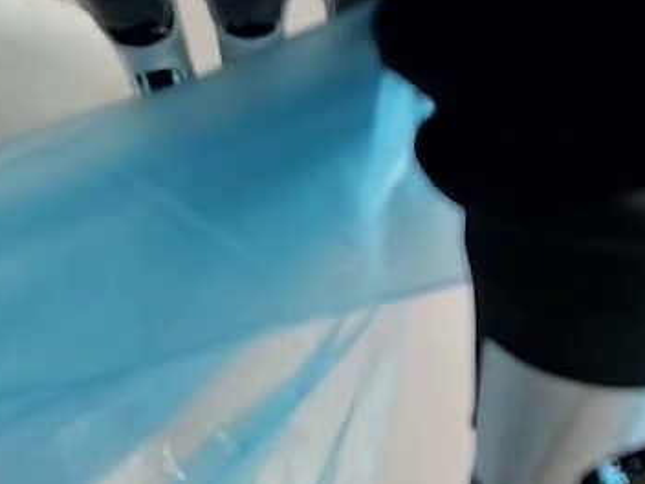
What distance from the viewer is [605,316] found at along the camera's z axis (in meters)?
0.075

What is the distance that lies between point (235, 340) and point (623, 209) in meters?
0.144

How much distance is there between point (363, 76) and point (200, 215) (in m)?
0.062

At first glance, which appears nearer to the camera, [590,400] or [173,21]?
[590,400]

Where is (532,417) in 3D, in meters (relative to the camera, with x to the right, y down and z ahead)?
(0.034, 0.029, 0.091)

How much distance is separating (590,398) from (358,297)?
99 millimetres

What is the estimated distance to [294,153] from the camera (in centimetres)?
14.4

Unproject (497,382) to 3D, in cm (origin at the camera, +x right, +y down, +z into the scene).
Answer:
(2.9, 2.3, 9.2)

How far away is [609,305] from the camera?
0.074 meters

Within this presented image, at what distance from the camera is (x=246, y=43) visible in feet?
0.418

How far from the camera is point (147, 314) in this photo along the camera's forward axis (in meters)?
0.211

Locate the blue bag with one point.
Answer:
(61,385)

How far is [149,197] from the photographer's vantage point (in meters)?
0.161

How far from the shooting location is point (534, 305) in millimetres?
79

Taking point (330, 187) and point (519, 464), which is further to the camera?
point (330, 187)

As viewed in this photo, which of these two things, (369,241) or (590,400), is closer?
(590,400)

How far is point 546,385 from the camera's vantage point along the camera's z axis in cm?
8.5
